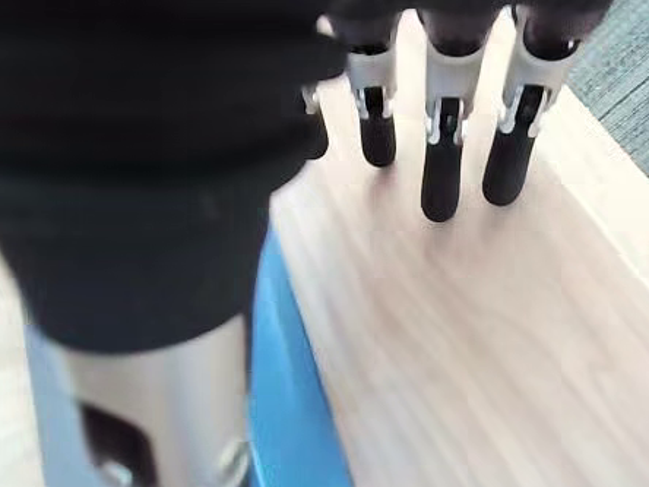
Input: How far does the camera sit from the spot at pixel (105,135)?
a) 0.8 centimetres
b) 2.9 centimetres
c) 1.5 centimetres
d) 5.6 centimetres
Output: d
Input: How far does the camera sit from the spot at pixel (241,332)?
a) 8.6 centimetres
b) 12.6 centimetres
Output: a
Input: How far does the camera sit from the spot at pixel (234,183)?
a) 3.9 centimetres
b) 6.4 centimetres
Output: b
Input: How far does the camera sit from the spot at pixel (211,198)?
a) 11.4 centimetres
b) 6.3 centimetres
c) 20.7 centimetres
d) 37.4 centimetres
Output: b
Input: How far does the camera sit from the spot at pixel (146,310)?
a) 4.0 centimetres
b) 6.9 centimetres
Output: b
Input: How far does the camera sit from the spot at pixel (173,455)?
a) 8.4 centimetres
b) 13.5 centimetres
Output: a
